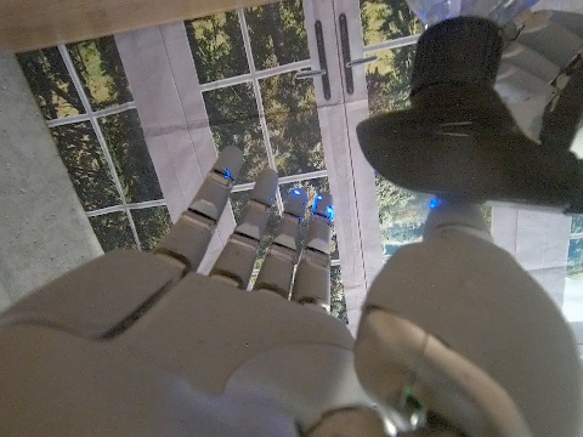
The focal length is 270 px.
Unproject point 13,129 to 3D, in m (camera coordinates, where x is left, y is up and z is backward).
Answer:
(0.556, 0.165, -0.601)

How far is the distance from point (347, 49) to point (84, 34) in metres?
0.491

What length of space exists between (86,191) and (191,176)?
0.271 m

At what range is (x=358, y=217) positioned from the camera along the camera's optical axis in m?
0.587

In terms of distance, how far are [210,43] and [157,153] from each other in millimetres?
241

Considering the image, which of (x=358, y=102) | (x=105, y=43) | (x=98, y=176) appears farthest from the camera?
(x=98, y=176)

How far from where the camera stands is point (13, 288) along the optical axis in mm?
566

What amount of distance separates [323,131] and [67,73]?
547mm

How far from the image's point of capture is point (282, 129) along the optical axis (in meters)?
0.565

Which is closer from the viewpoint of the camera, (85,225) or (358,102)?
(358,102)

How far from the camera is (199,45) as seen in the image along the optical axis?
0.549m

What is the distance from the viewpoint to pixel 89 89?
61.8 cm

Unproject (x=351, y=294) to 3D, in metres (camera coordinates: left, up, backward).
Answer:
(-0.146, -0.170, -0.640)

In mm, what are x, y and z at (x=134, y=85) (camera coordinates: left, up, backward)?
(320, 251, -595)

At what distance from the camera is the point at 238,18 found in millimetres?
524

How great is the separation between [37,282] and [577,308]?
3.812 ft

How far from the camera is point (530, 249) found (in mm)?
536

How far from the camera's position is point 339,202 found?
0.586 m

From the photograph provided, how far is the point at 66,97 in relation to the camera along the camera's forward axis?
2.069ft

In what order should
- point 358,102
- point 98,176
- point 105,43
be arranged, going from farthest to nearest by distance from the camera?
point 98,176
point 105,43
point 358,102

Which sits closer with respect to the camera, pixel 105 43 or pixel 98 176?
pixel 105 43

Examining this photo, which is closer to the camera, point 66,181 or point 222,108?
point 222,108

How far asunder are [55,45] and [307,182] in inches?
22.09
